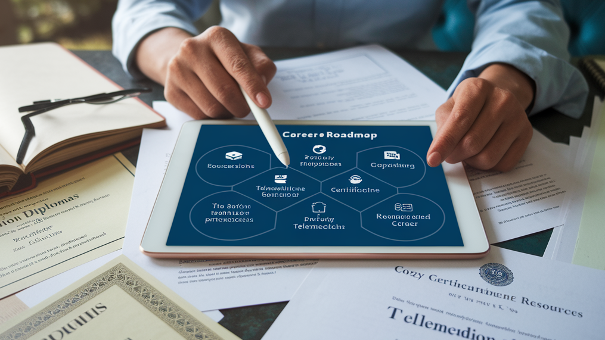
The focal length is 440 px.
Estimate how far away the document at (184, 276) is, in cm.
41.6
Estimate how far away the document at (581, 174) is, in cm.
50.9
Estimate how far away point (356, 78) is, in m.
0.714
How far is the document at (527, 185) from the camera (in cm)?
51.8
